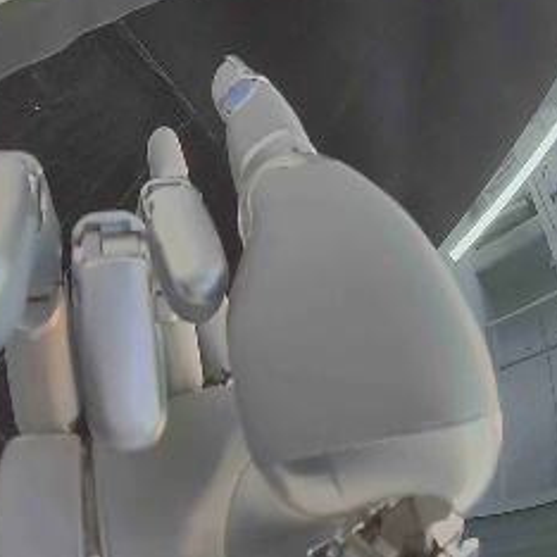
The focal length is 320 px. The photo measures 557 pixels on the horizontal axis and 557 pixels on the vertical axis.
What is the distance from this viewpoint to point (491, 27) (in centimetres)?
79.9

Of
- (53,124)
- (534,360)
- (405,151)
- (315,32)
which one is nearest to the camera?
(53,124)

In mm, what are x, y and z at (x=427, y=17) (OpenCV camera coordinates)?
(480, -620, 792)

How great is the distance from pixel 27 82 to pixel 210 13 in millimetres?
533

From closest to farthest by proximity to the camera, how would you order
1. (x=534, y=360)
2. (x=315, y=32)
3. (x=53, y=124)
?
1. (x=53, y=124)
2. (x=315, y=32)
3. (x=534, y=360)

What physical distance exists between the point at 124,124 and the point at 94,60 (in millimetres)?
168

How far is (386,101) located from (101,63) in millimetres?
866

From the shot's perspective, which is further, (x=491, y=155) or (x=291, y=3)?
(x=491, y=155)

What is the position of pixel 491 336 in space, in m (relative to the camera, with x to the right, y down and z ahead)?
(1.928, 0.505, 2.606)

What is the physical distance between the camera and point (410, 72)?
88.3 cm

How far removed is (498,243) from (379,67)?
2.380 metres

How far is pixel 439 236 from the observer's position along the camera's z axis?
47.08 inches

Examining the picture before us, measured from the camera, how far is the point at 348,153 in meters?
1.017

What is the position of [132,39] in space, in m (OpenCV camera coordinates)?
(-0.418, -0.530, 0.735)

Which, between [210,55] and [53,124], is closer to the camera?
[53,124]

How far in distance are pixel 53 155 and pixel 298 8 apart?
29.45 inches

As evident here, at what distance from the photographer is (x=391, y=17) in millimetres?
795

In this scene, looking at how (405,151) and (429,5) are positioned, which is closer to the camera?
(429,5)

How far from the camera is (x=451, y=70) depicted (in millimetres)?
878

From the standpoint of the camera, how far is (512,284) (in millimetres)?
2518

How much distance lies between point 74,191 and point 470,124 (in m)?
1.256

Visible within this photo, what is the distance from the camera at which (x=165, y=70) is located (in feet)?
2.694

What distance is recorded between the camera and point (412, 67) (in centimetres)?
87.6
